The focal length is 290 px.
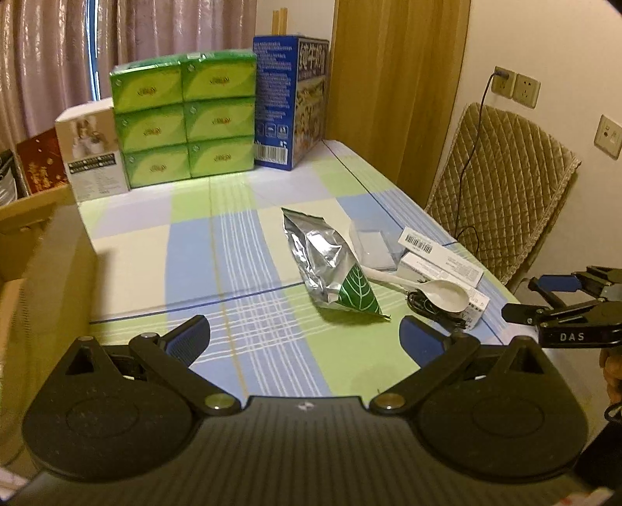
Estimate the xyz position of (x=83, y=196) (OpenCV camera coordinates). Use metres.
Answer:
(-0.443, -0.101, 0.445)

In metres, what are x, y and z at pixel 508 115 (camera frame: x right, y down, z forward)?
(0.580, -0.378, 0.614)

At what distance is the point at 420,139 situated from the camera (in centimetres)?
87.2

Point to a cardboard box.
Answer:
[35,280]

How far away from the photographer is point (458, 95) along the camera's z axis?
79.3 cm

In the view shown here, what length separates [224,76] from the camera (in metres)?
0.422

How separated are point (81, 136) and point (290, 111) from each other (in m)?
0.401

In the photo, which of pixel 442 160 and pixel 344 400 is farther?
pixel 442 160

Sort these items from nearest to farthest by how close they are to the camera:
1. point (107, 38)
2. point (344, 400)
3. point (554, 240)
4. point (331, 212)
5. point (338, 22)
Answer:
1. point (344, 400)
2. point (331, 212)
3. point (338, 22)
4. point (554, 240)
5. point (107, 38)

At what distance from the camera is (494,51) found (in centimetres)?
59.8

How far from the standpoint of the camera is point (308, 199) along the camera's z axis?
50.2 cm

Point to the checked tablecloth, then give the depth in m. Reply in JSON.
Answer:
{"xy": [233, 253], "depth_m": 0.381}

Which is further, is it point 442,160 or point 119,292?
point 442,160

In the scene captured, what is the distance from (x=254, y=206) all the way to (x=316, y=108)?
1.072ft

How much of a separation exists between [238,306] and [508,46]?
3.228ft

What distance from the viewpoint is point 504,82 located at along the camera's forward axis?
0.616m

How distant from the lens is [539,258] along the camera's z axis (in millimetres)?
666

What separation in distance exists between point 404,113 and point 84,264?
0.871 m

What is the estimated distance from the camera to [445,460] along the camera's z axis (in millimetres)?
39
